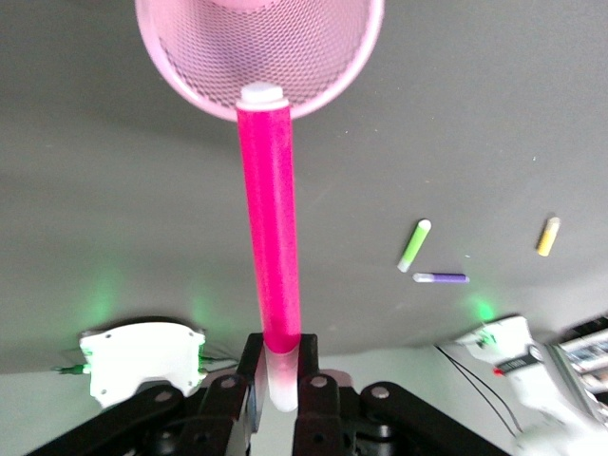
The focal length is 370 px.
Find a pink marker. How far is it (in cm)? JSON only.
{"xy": [262, 108], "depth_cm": 10.3}
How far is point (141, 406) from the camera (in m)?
0.107
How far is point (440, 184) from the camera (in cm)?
42.5
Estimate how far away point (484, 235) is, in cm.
56.4
